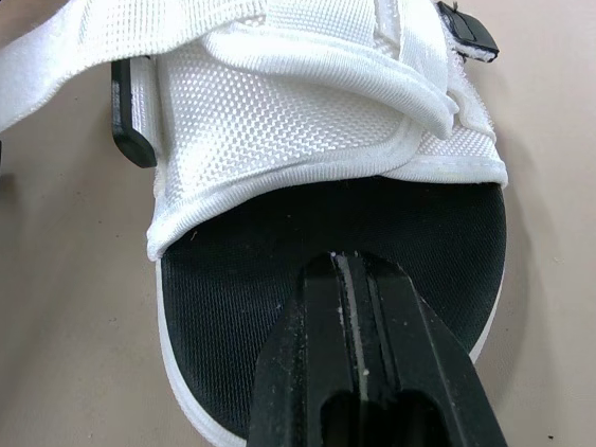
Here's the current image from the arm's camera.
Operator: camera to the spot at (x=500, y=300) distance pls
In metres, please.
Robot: 0.112 metres from the camera.
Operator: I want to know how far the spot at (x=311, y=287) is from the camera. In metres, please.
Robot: Depth: 0.067 metres.
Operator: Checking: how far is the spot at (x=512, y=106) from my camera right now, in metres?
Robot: 0.160 metres or so.
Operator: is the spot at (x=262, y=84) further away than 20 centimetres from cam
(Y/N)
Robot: N.
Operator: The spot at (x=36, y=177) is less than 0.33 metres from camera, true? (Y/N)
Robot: Y.
